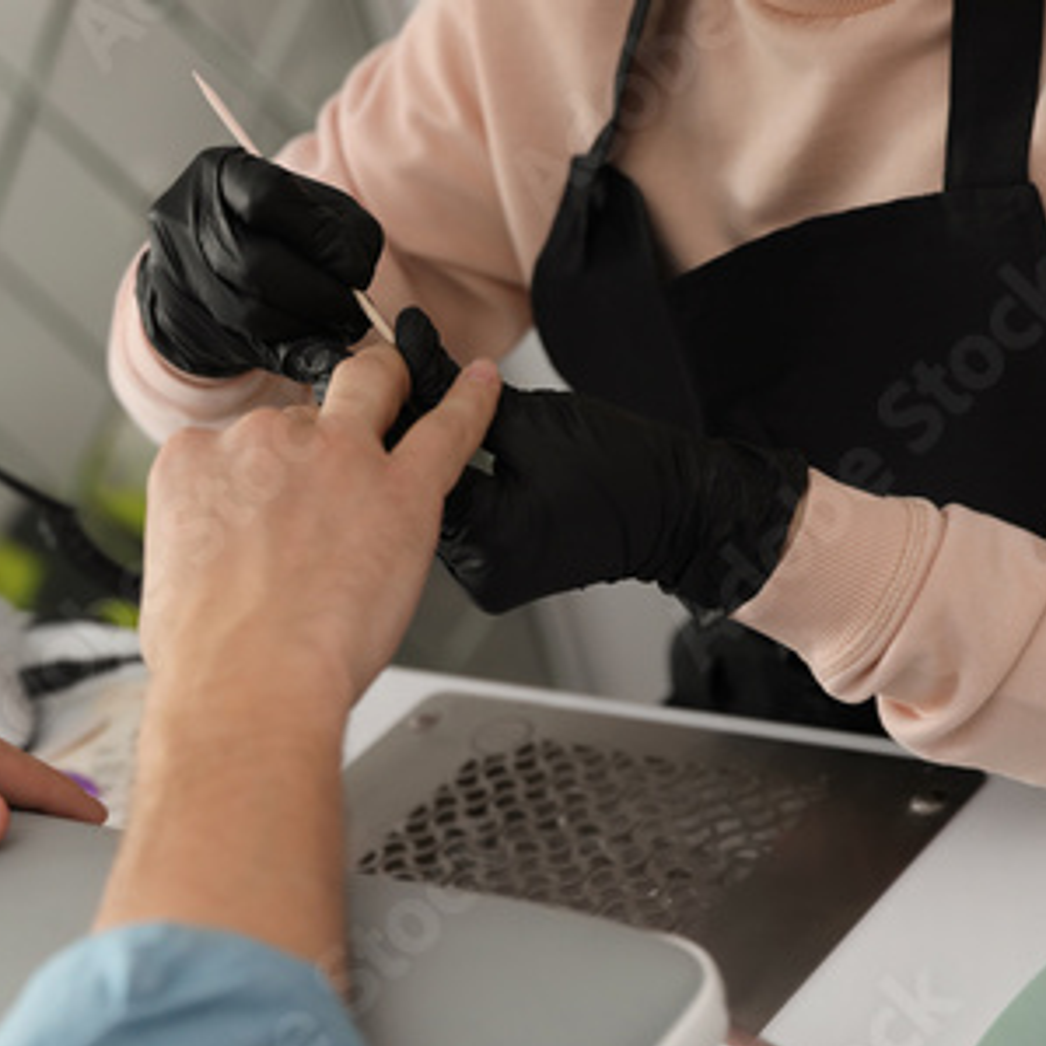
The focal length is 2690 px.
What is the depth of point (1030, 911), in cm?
110.6
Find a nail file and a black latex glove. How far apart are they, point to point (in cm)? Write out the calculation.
Nail file: pixel (257, 152), depth ≈ 113.7 cm
Black latex glove: pixel (603, 498), depth ≈ 106.5 cm
Offset in the image plane ≈ 20.1 cm
Depth offset = 113.7 - 106.5 = 7.2 cm
Straight-line distance = √(offset in the image plane² + depth offset²) = √(20.1² + 7.2²) = 21.4 cm
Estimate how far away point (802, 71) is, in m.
1.23
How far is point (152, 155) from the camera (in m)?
1.88
